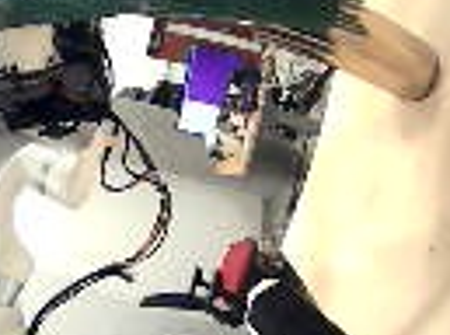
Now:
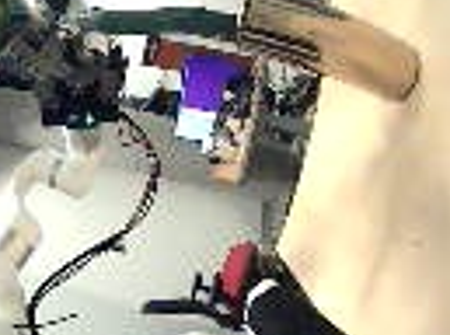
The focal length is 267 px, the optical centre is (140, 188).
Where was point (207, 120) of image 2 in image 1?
[211, 114]
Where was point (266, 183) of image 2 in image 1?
[269, 179]
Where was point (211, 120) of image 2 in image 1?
[214, 114]
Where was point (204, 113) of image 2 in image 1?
[207, 106]
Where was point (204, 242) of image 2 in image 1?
[204, 237]
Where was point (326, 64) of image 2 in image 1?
[339, 61]
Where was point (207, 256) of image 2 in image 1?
[207, 251]
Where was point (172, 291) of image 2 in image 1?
[171, 285]
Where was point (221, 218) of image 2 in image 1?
[222, 213]
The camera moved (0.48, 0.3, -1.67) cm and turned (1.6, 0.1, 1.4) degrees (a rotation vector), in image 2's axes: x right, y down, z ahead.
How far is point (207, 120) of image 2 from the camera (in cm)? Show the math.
In image 1: (211, 114)
Lens distortion: small
Corrected for the turn = (211, 114) rotated by (-1.6, -0.1, -1.4) degrees = (208, 120)
Shift in x = 208 − 207 = 1 px, too small to triangulate
Depth ≈ 241.9 cm
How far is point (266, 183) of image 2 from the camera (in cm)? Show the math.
In image 1: (269, 179)
Lens distortion: too large to triangulate
Depth ≈ 297.6 cm
